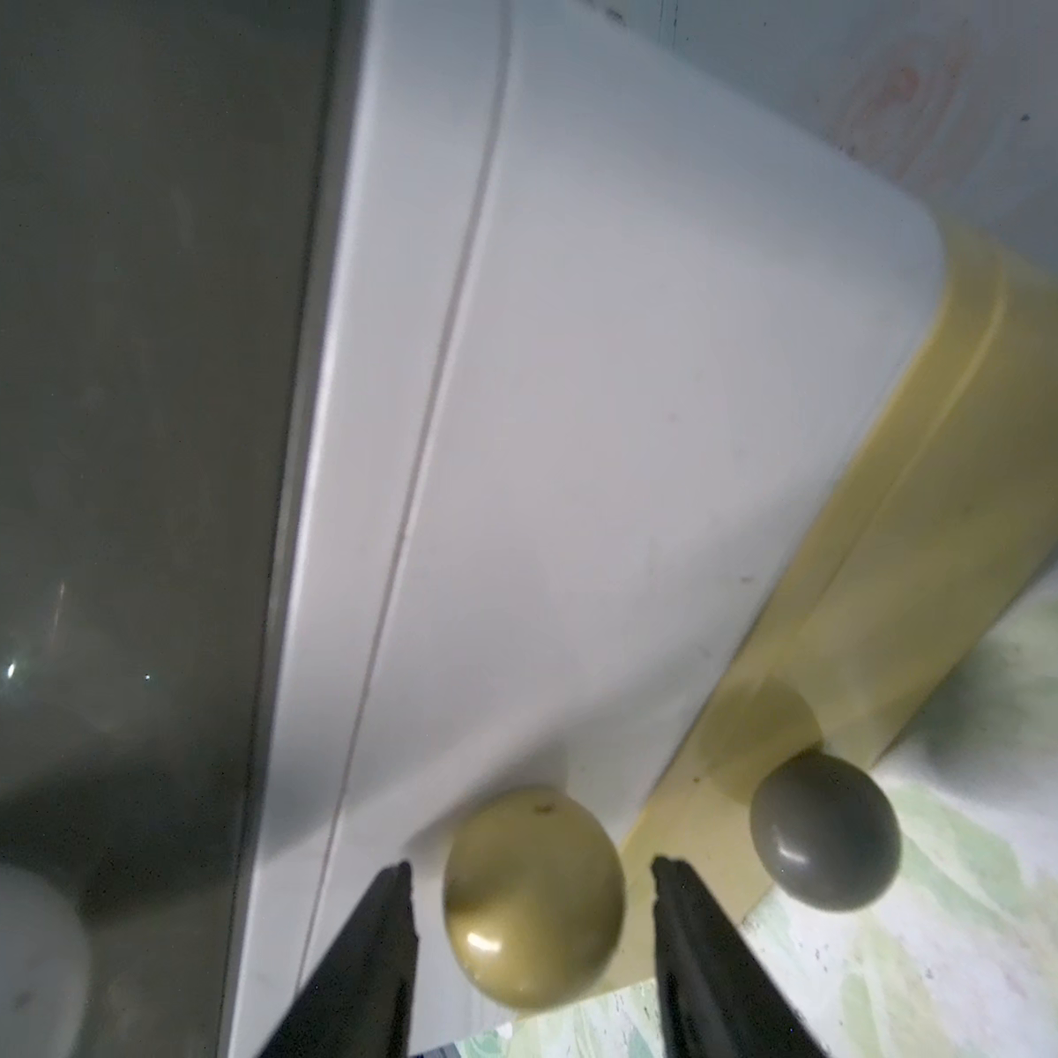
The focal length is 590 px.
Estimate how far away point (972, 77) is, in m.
0.14
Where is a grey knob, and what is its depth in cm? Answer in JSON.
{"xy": [823, 821], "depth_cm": 11.8}
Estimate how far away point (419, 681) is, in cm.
7.6
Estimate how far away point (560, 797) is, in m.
0.09
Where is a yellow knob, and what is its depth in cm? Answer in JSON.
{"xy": [535, 883], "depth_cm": 8.3}
